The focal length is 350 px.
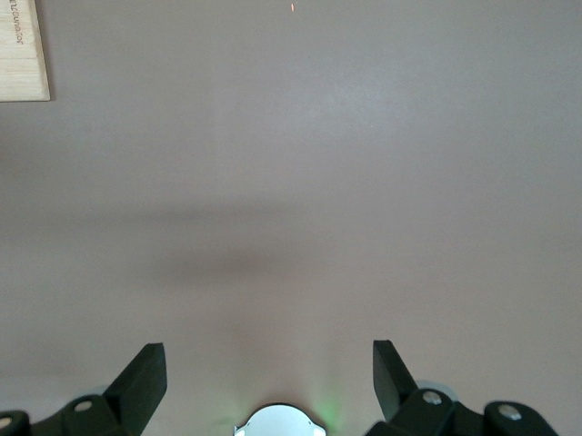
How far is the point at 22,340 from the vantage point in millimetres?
690

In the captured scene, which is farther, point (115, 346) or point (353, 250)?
point (115, 346)

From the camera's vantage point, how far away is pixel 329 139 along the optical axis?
60.5 centimetres

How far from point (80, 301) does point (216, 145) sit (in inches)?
15.87

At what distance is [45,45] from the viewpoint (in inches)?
22.62

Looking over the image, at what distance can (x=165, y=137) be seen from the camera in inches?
23.85

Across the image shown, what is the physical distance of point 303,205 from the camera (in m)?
0.63

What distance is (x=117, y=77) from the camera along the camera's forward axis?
58.5 cm

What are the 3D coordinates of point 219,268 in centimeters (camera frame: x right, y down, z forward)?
(-13.7, 9.1, 65.6)

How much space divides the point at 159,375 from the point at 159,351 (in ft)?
0.06

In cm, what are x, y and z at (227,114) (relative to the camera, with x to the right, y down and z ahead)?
(-11.1, -17.8, 59.7)

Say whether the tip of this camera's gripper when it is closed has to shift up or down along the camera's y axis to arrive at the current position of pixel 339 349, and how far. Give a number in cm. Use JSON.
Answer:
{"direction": "down", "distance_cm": 19.5}

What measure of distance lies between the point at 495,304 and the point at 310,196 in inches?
16.16

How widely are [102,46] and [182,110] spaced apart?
16.3 cm

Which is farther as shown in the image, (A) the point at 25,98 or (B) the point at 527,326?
(B) the point at 527,326

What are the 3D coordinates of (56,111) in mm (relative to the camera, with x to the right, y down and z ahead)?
(-405, -186, 597)

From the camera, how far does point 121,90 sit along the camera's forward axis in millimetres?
589

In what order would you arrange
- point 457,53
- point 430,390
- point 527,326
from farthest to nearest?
point 527,326
point 457,53
point 430,390

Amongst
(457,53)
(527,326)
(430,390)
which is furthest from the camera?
(527,326)

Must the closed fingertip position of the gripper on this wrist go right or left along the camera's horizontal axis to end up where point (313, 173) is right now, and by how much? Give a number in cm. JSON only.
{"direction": "right", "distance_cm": 4.6}

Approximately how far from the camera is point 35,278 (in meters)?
0.66

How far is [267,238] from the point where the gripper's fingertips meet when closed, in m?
0.48

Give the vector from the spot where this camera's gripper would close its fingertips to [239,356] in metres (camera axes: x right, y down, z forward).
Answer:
(-0.095, 0.212, 0.531)

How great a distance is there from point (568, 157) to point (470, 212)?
189 millimetres

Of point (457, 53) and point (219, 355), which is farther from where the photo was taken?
point (219, 355)

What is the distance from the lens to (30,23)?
56.2cm

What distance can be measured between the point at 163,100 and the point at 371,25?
366 millimetres
